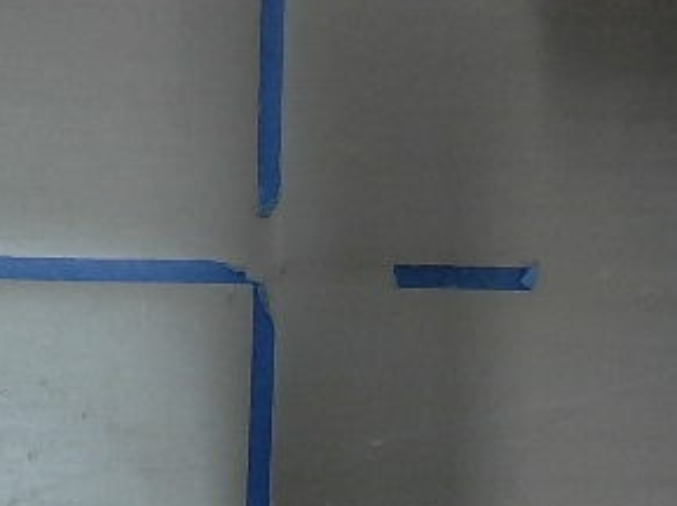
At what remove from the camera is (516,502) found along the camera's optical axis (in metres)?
0.492

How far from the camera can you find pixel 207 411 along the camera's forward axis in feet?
1.556

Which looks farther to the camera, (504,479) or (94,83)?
(504,479)

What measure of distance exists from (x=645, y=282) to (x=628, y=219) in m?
0.029

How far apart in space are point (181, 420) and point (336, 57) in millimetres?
171

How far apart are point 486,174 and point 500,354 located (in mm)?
79

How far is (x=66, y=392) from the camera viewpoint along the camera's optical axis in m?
0.467

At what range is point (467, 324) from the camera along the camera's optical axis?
0.484m

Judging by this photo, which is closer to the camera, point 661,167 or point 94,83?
point 94,83

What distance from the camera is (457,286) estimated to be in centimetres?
48.3

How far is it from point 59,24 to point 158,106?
0.177 ft

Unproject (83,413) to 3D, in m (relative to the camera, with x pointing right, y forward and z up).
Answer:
(-0.112, 0.468, -0.071)

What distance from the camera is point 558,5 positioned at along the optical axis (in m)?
0.479

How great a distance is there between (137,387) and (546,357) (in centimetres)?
18.1

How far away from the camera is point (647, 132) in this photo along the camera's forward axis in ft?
1.598

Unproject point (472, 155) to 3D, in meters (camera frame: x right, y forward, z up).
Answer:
(0.057, 0.479, 0.042)

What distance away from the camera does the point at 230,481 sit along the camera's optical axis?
0.478m

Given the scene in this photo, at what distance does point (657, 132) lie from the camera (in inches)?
19.20

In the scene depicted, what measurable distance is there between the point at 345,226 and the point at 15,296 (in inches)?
5.79

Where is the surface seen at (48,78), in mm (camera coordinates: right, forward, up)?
(-124, 457, 75)
